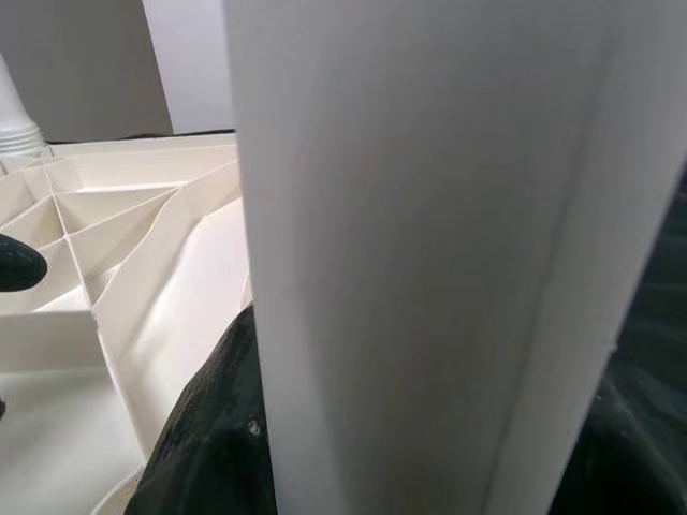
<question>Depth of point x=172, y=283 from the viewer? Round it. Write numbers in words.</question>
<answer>twenty-four centimetres</answer>
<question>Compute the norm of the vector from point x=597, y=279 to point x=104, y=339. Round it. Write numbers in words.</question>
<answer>eighteen centimetres</answer>
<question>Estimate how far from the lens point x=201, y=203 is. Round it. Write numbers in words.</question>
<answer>thirty-three centimetres</answer>
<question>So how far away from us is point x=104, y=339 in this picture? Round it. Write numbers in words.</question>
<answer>eighteen centimetres</answer>
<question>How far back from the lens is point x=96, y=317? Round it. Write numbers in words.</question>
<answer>eighteen centimetres</answer>
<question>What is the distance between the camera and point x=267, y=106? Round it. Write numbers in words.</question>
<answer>five centimetres</answer>
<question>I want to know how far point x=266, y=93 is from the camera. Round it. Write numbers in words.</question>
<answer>five centimetres</answer>
